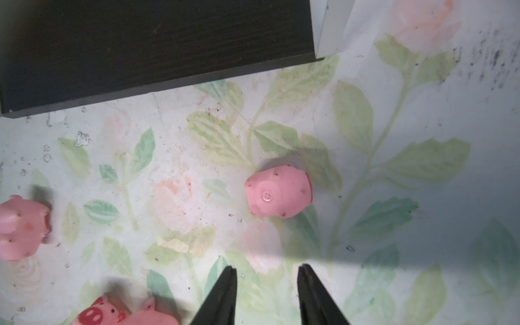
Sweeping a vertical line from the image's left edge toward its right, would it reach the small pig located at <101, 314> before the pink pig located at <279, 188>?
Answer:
yes
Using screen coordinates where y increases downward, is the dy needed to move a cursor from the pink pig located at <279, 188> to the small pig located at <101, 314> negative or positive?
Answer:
positive
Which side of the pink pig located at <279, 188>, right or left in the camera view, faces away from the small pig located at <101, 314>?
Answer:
right
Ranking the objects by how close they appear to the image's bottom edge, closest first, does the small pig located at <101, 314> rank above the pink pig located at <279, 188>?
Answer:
yes
